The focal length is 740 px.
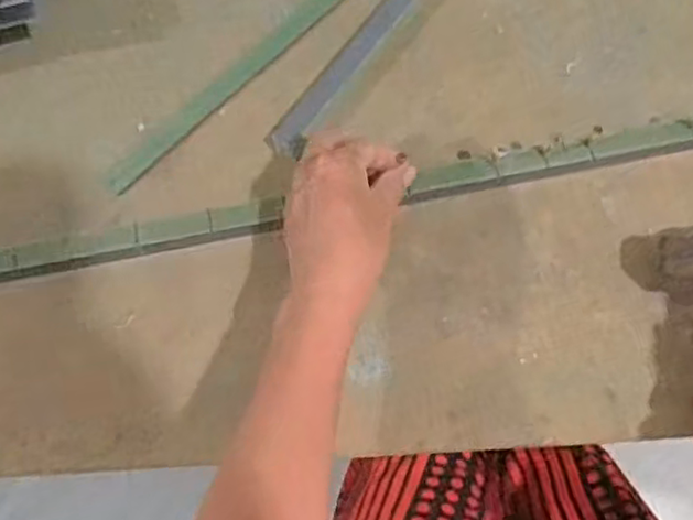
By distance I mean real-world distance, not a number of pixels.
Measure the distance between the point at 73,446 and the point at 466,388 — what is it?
0.230 m

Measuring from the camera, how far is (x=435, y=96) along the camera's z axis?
0.521 m

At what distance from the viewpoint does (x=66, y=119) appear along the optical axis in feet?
1.751

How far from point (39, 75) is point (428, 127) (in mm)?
286

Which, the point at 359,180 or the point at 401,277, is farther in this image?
the point at 401,277

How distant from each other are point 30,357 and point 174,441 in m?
0.103

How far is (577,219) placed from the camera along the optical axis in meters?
0.471

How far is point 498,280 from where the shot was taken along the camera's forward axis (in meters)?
0.464

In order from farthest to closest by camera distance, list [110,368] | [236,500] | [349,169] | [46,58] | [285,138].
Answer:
1. [46,58]
2. [285,138]
3. [110,368]
4. [349,169]
5. [236,500]

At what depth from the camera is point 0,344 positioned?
1.541 feet

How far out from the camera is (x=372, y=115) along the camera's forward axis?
1.682 feet

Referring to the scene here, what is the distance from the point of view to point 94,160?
515 millimetres

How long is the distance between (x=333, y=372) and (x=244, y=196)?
17.3cm

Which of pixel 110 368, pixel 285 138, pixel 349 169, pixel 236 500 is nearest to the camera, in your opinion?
pixel 236 500

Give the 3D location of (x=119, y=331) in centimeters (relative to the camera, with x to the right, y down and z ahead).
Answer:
(-13.7, 4.3, 46.6)

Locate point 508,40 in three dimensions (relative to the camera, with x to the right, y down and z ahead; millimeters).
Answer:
(121, -164, 537)

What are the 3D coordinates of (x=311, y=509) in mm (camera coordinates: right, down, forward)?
(-15, 112, 337)

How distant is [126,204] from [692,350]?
373mm

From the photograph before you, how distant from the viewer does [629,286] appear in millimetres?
450

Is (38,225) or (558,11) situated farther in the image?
(558,11)

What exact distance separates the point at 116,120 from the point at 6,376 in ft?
0.607

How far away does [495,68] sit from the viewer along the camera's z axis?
0.527 meters

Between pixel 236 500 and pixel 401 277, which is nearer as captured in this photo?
pixel 236 500
